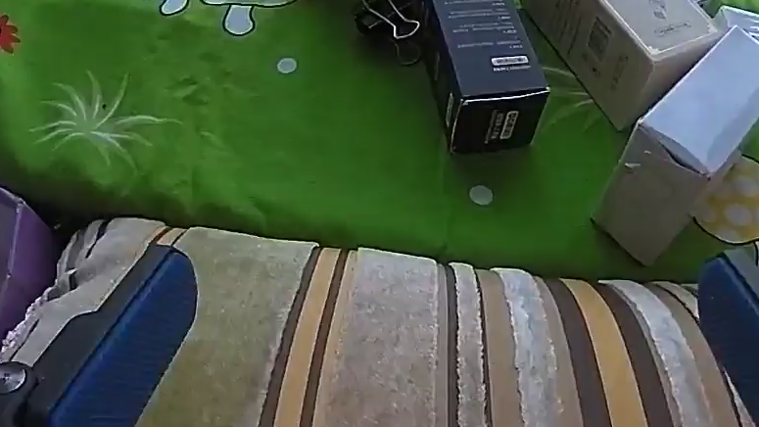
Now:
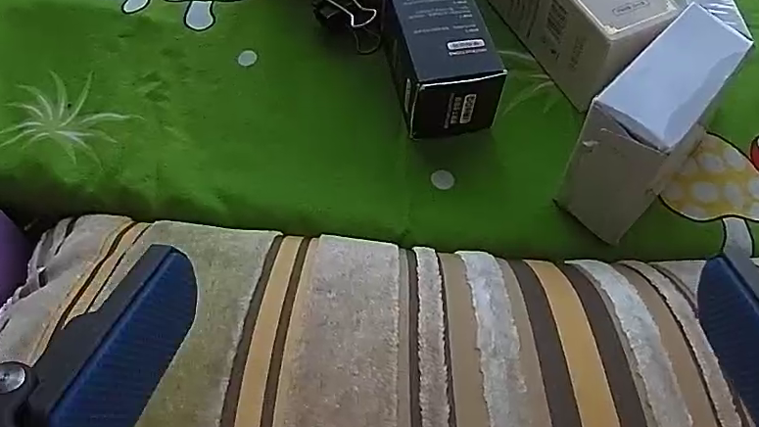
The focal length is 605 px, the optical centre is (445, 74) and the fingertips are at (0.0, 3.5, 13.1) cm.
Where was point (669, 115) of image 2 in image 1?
[712, 139]
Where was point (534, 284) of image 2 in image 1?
[571, 304]
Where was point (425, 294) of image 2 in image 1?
[464, 311]
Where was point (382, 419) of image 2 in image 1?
out of view
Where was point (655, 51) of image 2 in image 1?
[698, 74]
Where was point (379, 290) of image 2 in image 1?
[419, 306]
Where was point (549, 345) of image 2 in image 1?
[586, 365]
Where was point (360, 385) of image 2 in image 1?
[399, 402]
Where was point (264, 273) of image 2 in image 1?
[303, 285]
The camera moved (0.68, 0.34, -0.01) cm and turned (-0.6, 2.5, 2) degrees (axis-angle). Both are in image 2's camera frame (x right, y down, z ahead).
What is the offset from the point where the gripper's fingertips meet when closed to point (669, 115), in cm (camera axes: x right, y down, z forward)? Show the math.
In image 1: (712, 139)
Lens distortion: too large to triangulate
Estimated depth ~ 20.5 cm
Right of the camera ~ 8.0 cm
Down from the camera ~ 1.4 cm
From the fingertips = (right, down, depth) - fingertips = (8.0, 1.4, 20.5) - (0.0, 3.5, 13.1) = (8.0, -2.1, 7.4) cm
Is that point where the fingertips would close? no
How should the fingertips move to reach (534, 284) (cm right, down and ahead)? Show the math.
In image 1: (571, 304)
Lens distortion: too large to triangulate
Estimated depth ~ 18.7 cm
Right of the camera ~ 2.9 cm
Down from the camera ~ 6.8 cm
From the fingertips = (right, down, depth) - fingertips = (2.9, 6.8, 18.7) - (0.0, 3.5, 13.1) = (2.9, 3.3, 5.6) cm
Is that point where the fingertips would close? no
